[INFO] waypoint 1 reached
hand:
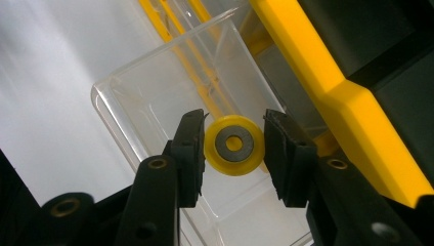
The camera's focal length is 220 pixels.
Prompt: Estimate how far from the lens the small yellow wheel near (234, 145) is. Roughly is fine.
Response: 4 inches from the camera.

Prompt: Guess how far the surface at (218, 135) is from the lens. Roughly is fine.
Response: It's 3 inches away.

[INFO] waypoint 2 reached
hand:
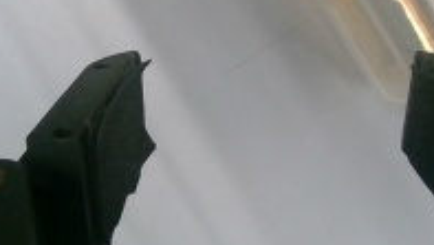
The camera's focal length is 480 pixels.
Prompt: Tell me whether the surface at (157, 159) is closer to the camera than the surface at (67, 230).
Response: nope

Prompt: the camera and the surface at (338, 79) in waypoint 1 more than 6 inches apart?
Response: nope

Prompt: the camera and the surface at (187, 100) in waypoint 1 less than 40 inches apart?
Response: yep

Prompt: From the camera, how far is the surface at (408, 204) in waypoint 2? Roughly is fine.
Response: The depth is 16 inches.

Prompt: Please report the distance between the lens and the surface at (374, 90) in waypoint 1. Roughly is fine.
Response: I'd say 4 inches.

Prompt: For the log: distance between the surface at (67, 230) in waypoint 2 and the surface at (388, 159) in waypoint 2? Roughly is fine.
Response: I get 14 inches.

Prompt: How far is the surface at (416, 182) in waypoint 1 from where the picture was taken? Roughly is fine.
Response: Roughly 4 inches from the viewpoint.

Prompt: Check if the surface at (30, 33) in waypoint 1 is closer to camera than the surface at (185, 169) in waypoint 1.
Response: nope

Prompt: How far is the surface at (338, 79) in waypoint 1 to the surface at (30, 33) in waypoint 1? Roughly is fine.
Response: It comes to 19 inches.

